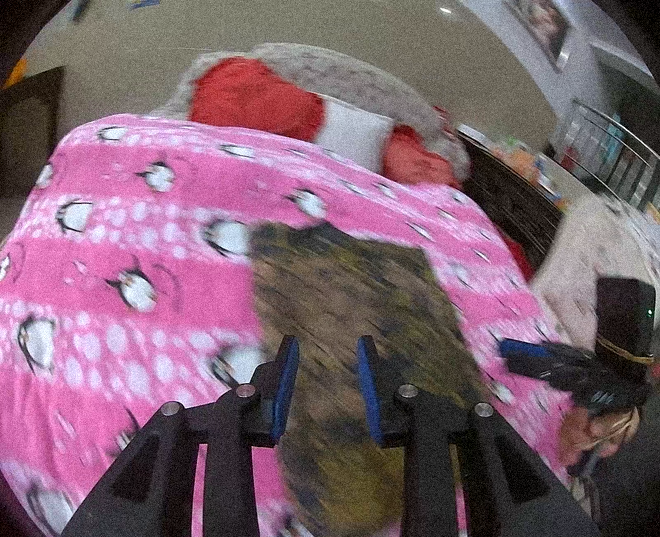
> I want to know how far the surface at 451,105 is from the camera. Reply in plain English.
Roughly 112.2 centimetres.
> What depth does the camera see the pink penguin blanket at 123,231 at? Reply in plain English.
Around 19.1 centimetres.
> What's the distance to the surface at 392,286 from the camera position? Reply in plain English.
Looks like 27.5 centimetres.
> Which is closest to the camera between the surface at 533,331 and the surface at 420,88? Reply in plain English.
Closer: the surface at 533,331
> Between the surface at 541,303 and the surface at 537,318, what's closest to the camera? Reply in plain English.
Looks like the surface at 537,318.
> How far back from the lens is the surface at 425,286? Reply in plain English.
29.3 centimetres.
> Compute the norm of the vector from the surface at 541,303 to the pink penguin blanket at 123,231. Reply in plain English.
Straight line: 97.3 centimetres.
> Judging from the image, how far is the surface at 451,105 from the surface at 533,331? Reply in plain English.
approx 136.9 centimetres
